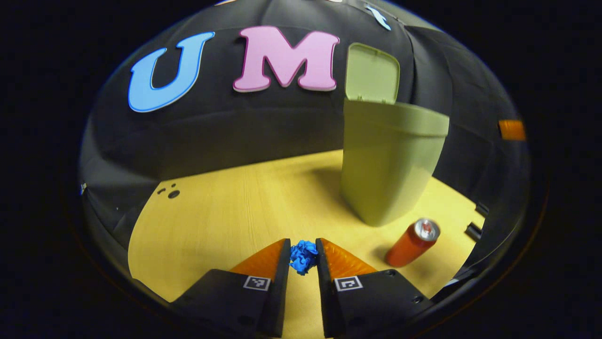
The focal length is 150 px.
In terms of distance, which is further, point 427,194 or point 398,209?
point 427,194

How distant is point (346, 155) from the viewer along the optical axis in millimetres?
343

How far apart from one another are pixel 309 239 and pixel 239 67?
53.4 cm

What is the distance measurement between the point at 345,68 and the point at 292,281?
26.62 inches

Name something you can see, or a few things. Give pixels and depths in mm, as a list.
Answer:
- pale green plastic bin [388, 165]: 222 mm
- orange pop can [410, 245]: 167 mm

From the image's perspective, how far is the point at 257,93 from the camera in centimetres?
37.9

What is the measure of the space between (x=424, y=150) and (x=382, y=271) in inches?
8.92

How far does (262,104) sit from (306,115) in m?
0.158

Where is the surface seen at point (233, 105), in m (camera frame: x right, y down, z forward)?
(-0.202, -0.227, 0.373)

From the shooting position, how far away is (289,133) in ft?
1.668

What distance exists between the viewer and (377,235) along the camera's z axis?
0.279m

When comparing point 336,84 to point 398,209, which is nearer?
point 398,209

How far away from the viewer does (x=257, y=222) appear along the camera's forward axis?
322 millimetres

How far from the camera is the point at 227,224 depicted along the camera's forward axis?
0.310m

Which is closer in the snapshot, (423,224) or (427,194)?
(423,224)

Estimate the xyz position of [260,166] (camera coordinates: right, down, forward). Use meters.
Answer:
(-0.156, -0.030, 0.558)

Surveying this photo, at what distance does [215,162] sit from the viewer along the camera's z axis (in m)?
0.472

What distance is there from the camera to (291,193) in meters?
0.424
